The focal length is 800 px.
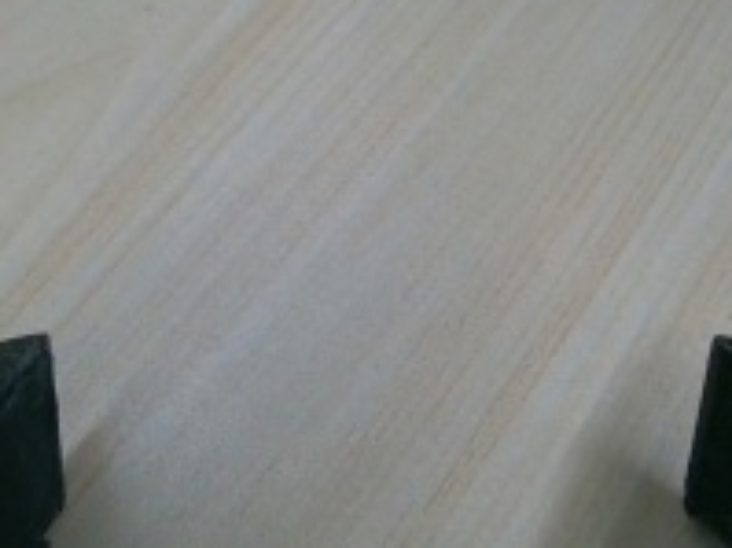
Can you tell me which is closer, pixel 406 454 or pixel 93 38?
pixel 406 454

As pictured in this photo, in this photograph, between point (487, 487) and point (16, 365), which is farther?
point (487, 487)

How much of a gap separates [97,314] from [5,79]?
0.051 meters

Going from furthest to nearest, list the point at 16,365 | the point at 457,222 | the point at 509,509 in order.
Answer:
the point at 457,222
the point at 509,509
the point at 16,365

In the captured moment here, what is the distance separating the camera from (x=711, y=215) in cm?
12.9

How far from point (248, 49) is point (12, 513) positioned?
0.093m

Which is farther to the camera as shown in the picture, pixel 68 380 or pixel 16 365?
pixel 68 380

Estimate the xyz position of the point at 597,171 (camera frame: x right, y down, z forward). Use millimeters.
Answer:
(37, -16, 133)

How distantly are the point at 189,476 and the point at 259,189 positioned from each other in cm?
4.7

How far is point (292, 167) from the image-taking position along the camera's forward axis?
0.129 m

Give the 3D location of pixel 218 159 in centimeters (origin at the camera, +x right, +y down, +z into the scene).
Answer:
(-2.4, -1.8, 12.9)

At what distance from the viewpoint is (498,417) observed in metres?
0.109

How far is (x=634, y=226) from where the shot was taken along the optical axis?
127mm

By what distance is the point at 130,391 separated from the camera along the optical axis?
0.107m

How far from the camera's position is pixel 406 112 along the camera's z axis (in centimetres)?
13.7

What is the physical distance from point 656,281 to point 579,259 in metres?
0.012

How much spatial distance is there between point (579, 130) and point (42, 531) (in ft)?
0.336

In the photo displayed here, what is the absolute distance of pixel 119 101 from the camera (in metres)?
0.134

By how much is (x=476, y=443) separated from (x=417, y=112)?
0.058 meters

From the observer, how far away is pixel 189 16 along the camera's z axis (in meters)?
0.146

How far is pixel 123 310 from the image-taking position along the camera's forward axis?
0.113 meters

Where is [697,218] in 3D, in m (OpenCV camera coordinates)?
(0.051, -0.008, 0.129)

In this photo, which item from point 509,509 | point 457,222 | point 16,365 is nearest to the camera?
point 16,365
